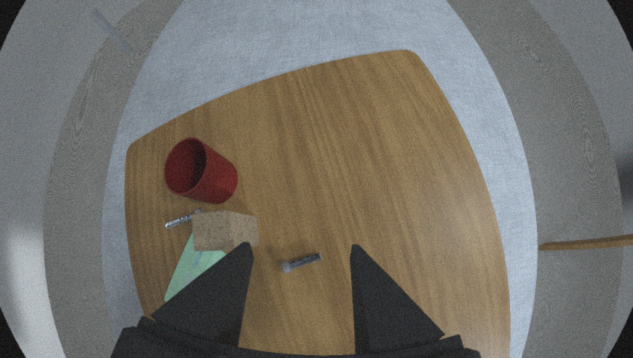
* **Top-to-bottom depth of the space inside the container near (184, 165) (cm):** 4
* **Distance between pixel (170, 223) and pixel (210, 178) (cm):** 8
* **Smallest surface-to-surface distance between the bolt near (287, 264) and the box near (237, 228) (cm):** 2
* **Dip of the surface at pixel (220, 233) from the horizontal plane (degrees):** 0
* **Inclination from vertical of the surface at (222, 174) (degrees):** 0
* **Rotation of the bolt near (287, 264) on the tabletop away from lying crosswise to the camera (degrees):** 20
